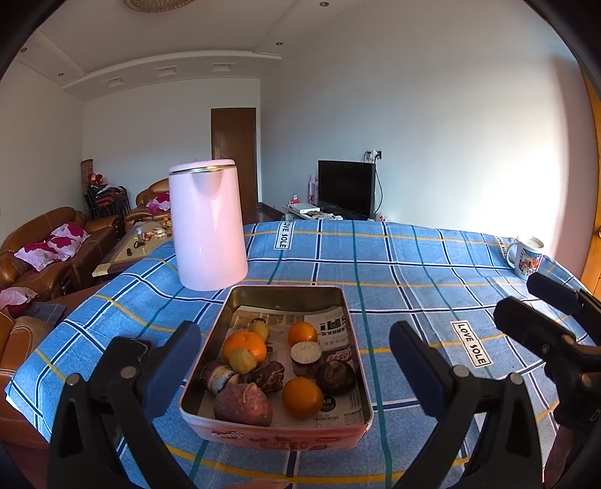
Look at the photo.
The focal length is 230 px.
In this image, which is closer: the blue plaid tablecloth at <394, 271> or the tall pink kettle at <207, 226>?
A: the blue plaid tablecloth B: the tall pink kettle
B
Tell me the distance from the viewpoint to the pink metal tin at <274, 436>.
A: 0.09 metres B: 0.13 metres
B
Which is nearer to us in this shot, point <249, 92> or point <415, 401>?
A: point <415, 401> B: point <249, 92>
A
I'd like the distance from the camera to point <149, 128>.
A: 1.20 metres B: 3.00 metres C: 4.75 metres D: 1.90 metres
B
